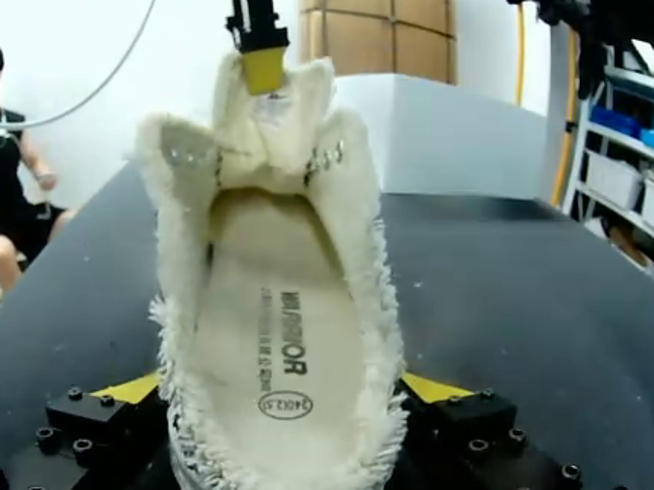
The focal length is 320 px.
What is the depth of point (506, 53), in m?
0.965
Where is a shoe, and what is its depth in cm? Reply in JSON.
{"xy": [275, 313], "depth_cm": 13.0}
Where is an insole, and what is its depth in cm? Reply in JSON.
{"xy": [275, 351], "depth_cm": 11.7}
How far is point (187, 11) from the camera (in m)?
1.069
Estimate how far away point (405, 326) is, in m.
0.163
